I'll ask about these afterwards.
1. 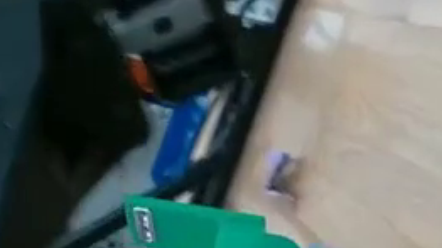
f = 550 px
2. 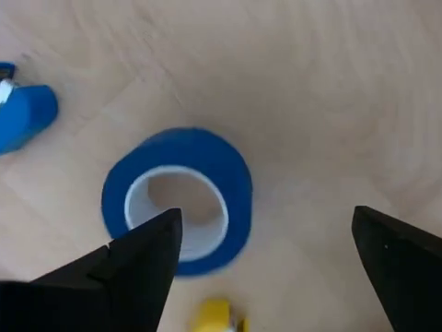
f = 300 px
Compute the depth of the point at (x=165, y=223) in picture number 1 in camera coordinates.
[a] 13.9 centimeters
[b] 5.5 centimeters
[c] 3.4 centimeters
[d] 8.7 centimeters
a
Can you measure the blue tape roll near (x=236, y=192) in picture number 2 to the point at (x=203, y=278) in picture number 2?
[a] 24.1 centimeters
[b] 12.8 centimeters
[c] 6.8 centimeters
c
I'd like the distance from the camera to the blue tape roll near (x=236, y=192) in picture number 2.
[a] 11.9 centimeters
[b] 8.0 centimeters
a
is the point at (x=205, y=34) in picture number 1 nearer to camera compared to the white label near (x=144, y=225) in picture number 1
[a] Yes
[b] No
b
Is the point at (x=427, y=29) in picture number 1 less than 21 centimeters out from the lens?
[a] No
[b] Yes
a
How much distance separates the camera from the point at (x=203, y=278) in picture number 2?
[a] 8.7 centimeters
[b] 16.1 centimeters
b
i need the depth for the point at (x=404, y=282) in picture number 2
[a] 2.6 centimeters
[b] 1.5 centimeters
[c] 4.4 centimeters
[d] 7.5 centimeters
d
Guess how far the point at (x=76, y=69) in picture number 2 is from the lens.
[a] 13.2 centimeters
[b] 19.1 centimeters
a
